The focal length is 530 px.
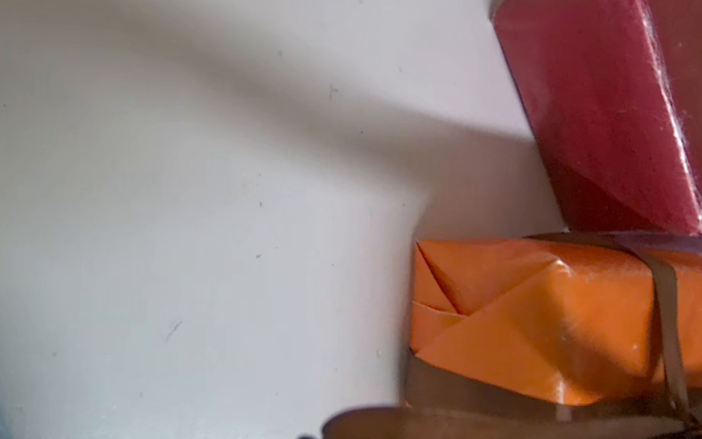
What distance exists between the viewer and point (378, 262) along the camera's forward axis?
242mm

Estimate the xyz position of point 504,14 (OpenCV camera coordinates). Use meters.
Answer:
(0.081, -0.102, 0.274)

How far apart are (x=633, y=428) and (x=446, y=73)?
163mm

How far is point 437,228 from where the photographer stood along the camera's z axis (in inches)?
10.39

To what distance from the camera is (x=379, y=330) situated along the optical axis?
0.245 metres

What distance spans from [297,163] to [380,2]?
8.3 centimetres

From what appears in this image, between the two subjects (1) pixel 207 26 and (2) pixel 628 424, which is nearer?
(1) pixel 207 26

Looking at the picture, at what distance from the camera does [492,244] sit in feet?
0.738

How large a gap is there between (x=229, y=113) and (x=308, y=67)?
4.1 cm

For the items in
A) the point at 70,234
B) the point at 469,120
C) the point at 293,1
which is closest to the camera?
the point at 70,234

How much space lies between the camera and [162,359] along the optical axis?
18.5cm

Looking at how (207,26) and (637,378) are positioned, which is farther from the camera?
(637,378)

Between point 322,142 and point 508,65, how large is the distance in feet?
0.436

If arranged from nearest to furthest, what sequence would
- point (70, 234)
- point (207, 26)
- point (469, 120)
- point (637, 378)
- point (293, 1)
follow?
point (70, 234)
point (207, 26)
point (293, 1)
point (637, 378)
point (469, 120)

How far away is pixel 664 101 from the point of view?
0.810 ft

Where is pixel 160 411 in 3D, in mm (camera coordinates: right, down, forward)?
(-66, 61, 186)

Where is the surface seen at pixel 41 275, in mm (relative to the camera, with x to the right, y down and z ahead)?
(-95, 16, 161)

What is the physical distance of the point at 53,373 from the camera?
0.165m

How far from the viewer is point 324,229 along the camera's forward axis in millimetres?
223

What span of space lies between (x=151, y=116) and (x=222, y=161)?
1.17 inches

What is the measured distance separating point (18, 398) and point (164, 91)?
100 millimetres

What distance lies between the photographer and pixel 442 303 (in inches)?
9.23

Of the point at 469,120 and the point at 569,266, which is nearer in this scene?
the point at 569,266
